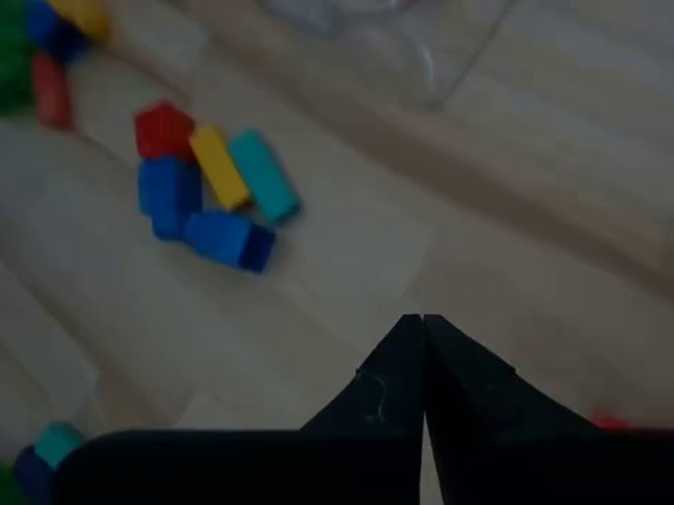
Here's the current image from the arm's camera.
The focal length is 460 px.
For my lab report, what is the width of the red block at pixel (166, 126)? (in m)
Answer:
0.041 m wide.
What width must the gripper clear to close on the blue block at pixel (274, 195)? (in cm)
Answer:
About 2.6 cm.
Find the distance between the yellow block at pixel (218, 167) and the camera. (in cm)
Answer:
That's 33.4 cm.
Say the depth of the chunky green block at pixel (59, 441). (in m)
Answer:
Roughly 0.332 m.
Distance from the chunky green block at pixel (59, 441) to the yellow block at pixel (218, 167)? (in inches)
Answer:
About 9.2 in apart.
